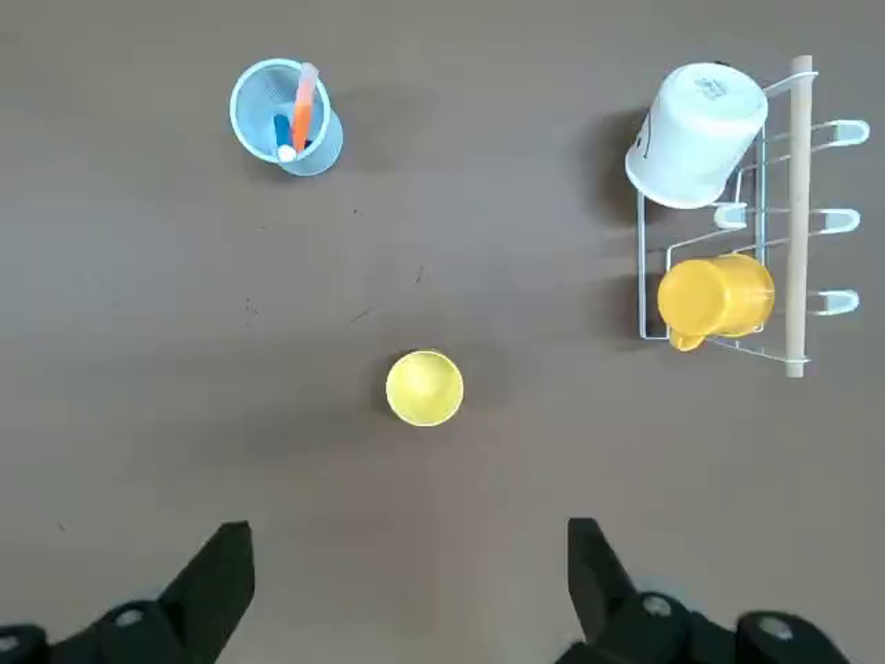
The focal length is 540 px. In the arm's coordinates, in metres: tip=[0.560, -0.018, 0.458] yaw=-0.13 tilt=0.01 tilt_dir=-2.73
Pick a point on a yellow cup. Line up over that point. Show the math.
Yellow cup: pixel (423, 388)
Where the gripper would land: (442, 334)
Gap right in the picture ≈ -0.022 m
Gap up in the picture ≈ -0.058 m
Picture right, in the arm's axes = (cos(yaw), sin(yaw)) = (cos(-0.13), sin(-0.13)) = (0.992, -0.130)
Picture up, in the arm's axes = (-sin(yaw), cos(yaw)) = (0.130, 0.992)
Move = gap right · picture right + gap up · picture up = -0.022 · (0.992, -0.130) + (-0.058) · (0.130, 0.992) = (-0.029, -0.055) m
New position = tip + move = (0.560, -0.018) + (-0.029, -0.055) = (0.531, -0.073) m
Length of the move = √((-0.029)² + (-0.055)²) = 0.062 m
Lined up before moving (within 0.02 m)? 0.062 ≥ 0.02, so no
